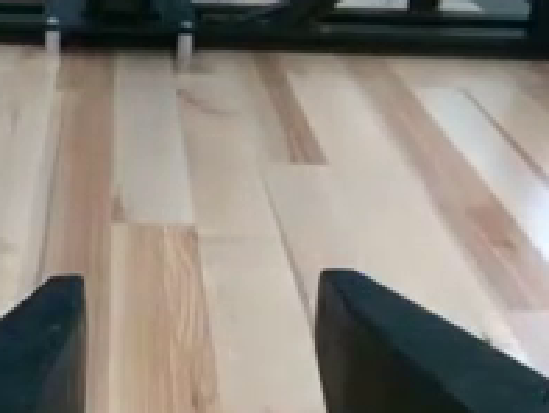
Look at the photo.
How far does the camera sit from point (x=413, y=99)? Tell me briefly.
About 69.9 centimetres.
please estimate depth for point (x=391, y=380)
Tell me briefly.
About 8.7 centimetres.
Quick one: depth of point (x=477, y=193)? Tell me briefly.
The camera is 55.9 centimetres from point (x=477, y=193).
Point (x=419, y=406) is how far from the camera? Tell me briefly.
It's roughly 8.1 centimetres from the lens.
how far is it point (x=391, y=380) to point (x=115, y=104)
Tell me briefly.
They're about 56.1 centimetres apart.
